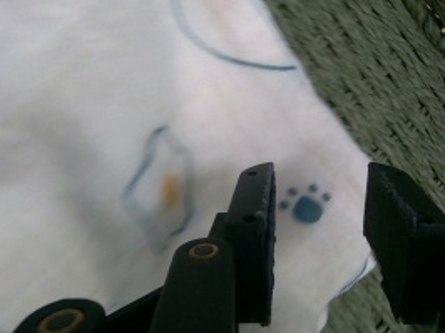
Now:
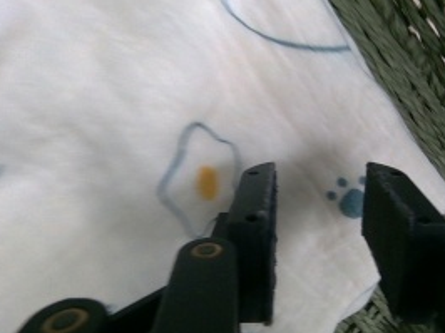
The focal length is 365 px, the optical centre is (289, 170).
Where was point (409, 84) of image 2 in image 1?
[443, 79]
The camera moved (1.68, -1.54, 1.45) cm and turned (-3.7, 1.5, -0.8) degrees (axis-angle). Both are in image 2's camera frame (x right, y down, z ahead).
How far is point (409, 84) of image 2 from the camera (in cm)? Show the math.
In image 1: (443, 79)
Lens distortion: small
Corrected for the turn = (443, 79) rotated by (3.7, -1.5, 0.8) degrees = (436, 57)
Disparity in x = 436 - 409 = 27 px
Pixels from centre = 436 - 289 = 147 px
Depth = (focal length * move right - pixels from centre * move ahead) / disparity = (365 * 1.68 - 147 * 1.45) / 27 = (613.2 - 213.15) / 27 = 400.05 / 27 = 14.8 cm
